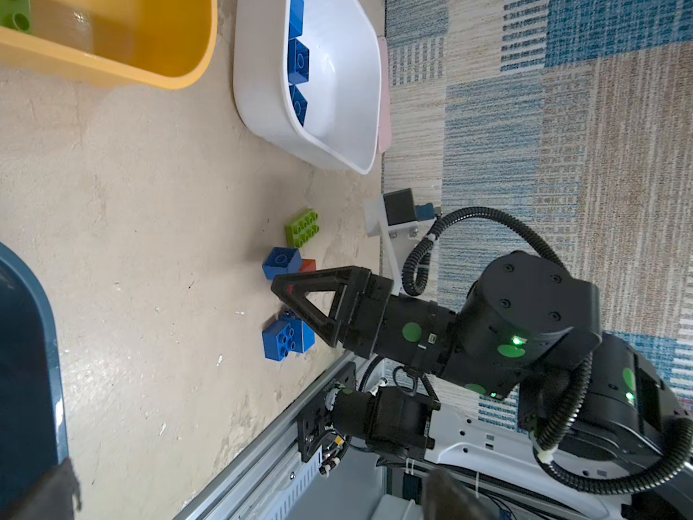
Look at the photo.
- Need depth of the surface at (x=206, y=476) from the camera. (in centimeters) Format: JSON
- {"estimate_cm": 32.2}
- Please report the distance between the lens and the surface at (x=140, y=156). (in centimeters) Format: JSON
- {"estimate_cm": 23.9}
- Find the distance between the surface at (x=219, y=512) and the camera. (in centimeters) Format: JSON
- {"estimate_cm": 34.2}
